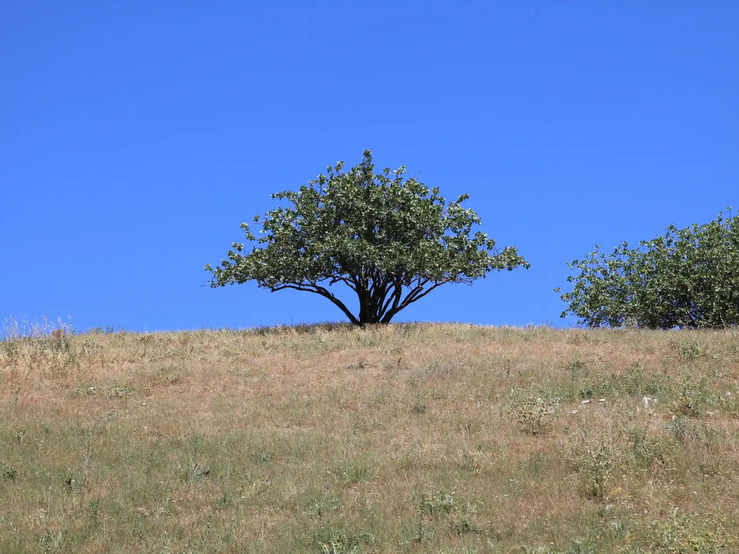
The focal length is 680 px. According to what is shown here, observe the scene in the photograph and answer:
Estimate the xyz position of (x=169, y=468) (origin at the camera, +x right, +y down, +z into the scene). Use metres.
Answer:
(-3.95, 3.78, 13.53)

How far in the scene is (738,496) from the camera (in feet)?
34.8

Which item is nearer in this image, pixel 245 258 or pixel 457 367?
pixel 457 367

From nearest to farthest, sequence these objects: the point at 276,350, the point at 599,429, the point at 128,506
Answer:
the point at 128,506, the point at 599,429, the point at 276,350

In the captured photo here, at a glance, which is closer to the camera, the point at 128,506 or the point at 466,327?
the point at 128,506

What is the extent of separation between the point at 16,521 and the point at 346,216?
77.2ft

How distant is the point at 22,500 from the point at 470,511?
773 cm

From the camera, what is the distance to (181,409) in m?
18.5

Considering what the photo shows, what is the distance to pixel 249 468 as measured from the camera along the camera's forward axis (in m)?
13.6

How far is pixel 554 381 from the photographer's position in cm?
1952

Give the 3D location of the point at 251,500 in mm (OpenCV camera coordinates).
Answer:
(-2050, 3889, 11919)

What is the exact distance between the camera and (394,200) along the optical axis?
109 feet

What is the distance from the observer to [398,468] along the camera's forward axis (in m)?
13.1

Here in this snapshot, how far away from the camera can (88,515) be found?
11.3 m

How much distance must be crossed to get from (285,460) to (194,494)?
7.62ft

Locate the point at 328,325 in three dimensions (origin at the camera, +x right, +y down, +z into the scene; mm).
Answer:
(-1995, 2339, 33036)

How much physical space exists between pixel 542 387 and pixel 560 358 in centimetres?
393

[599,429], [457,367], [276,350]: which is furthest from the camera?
[276,350]

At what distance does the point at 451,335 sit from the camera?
2787 centimetres

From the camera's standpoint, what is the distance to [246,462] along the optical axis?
45.6 feet

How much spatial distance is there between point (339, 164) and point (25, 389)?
732 inches

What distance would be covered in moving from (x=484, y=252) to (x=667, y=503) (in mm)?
23547

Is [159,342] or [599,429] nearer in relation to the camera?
[599,429]
